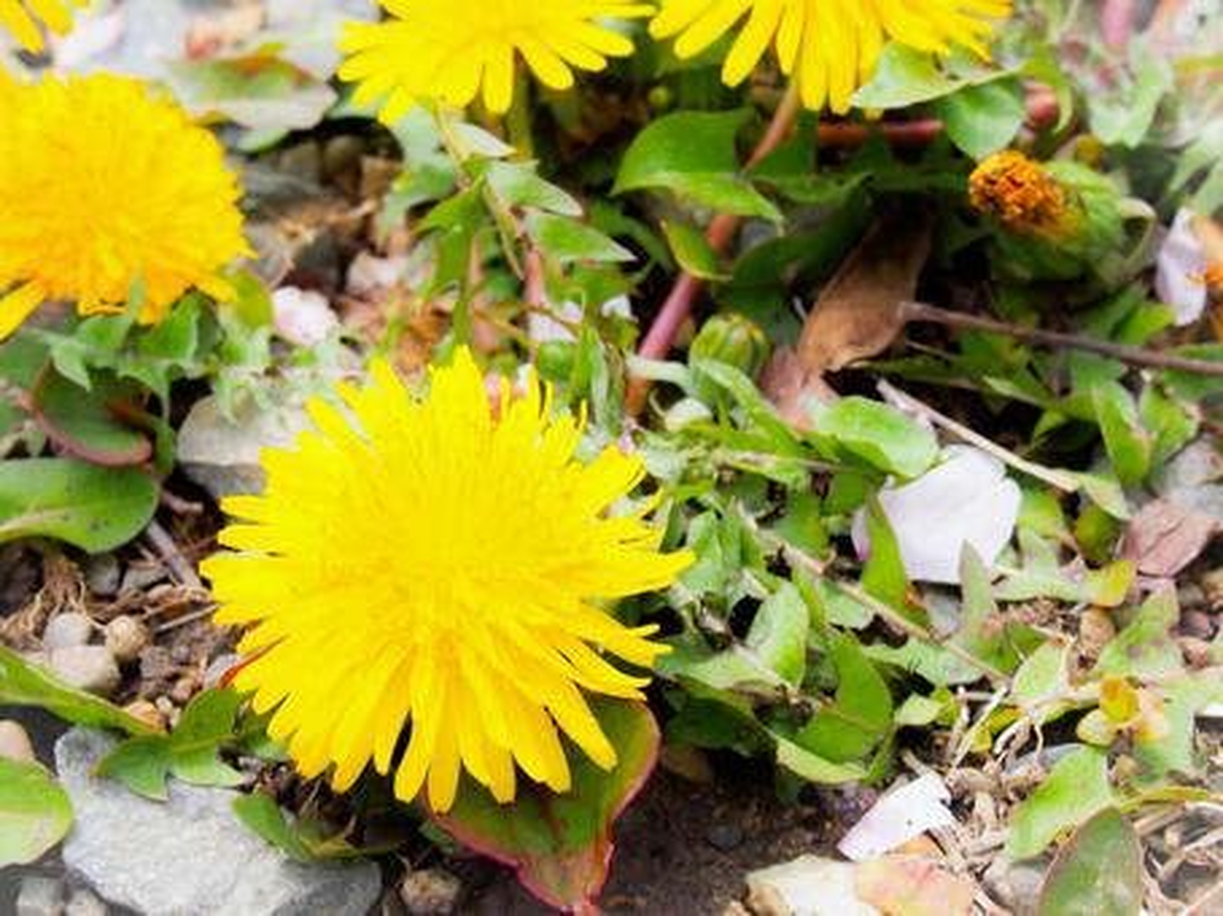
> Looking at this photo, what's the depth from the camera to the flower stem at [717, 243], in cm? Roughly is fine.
Around 28 centimeters.
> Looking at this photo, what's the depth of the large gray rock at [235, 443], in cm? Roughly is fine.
Around 27 centimeters.
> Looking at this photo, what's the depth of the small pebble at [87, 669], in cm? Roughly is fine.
Around 25 centimeters.
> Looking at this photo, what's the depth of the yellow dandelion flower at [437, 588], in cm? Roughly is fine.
Around 22 centimeters.
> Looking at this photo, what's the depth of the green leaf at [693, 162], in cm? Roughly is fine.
Around 27 centimeters.
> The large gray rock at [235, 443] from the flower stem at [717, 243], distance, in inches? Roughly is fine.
Around 2 inches.
